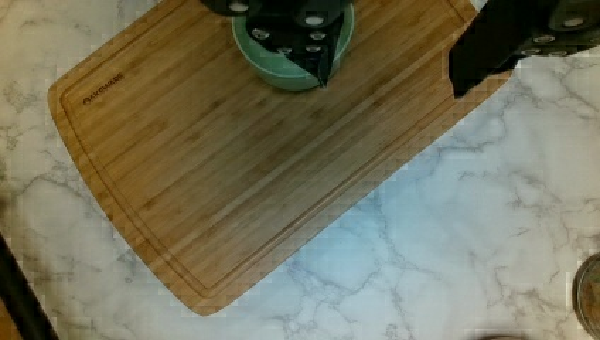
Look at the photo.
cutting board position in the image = x=234, y=163
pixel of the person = Not in this picture
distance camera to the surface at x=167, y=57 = 449 mm
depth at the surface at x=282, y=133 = 433 mm
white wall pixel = Not in the image
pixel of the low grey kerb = No low grey kerb in view
